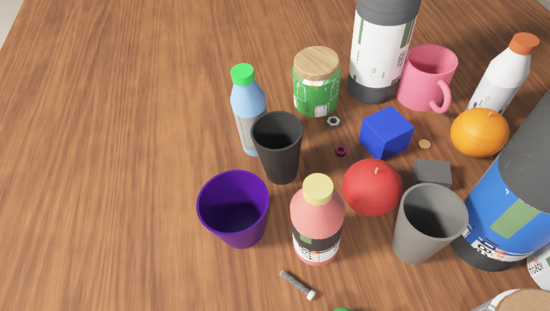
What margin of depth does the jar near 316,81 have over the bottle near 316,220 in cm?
17.5 cm

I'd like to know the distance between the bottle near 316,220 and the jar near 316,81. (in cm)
25.3 cm

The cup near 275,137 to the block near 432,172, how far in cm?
22.7 cm

